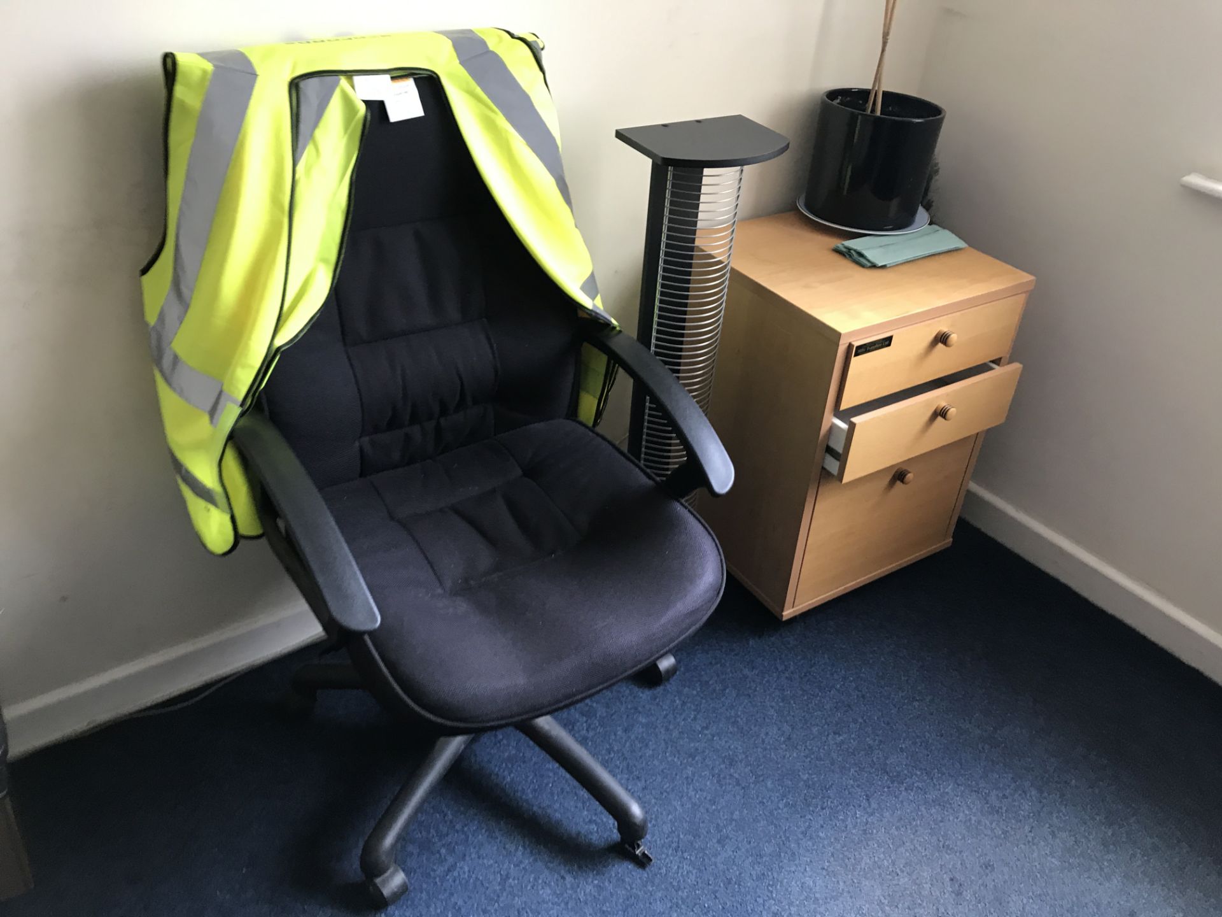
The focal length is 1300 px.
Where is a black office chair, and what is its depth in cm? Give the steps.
Pixel: (468, 482)
Opposite edges: (377, 109), (639, 861)
Apparent size = √((639 − 377)² + (861 − 109)²) = 796 px
Actual size ≈ 105.7 cm
Distance = focal length × actual size / apparent size = 1300 × 105.7 / 796 = 172.6 cm
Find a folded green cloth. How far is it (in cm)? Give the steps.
Pixel: (900, 247)
Opposite edges: (834, 251), (965, 242)
Apparent size = √((965 − 834)² + (251 − 242)²) = 131 px
Actual size ≈ 21.2 cm
Distance = focal length × actual size / apparent size = 1300 × 21.2 / 131 = 210.4 cm
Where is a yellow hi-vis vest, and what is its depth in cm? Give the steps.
Pixel: (296, 219)
Opposite edges: (156, 373), (531, 35)
Apparent size = √((531 − 156)² + (373 − 35)²) = 505 px
Actual size ≈ 62.0 cm
Distance = focal length × actual size / apparent size = 1300 × 62.0 / 505 = 159.6 cm
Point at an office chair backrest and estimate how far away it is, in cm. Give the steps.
Pixel: (424, 316)
Opposite edges: (391, 466), (439, 85)
Apparent size = √((439 − 391)² + (466 − 85)²) = 384 px
Actual size ≈ 52.4 cm
Distance = focal length × actual size / apparent size = 1300 × 52.4 / 384 = 177.4 cm
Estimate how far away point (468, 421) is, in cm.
189.2
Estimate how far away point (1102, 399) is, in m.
2.226
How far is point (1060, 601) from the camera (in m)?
2.331
